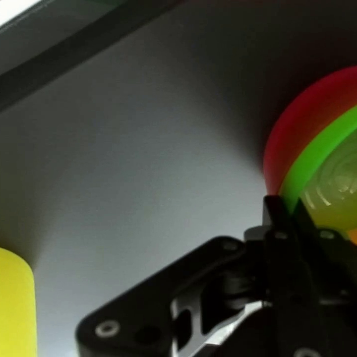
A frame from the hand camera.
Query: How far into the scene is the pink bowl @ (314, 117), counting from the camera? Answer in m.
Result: I'd estimate 0.157m.
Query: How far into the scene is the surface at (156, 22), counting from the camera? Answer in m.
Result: I'd estimate 0.158m.
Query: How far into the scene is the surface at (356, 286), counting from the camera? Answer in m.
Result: I'd estimate 0.089m.
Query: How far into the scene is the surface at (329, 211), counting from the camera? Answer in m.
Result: I'd estimate 0.213m.
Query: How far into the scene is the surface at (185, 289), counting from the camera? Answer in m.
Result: I'd estimate 0.098m.
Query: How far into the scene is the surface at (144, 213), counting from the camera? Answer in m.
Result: I'd estimate 0.222m.
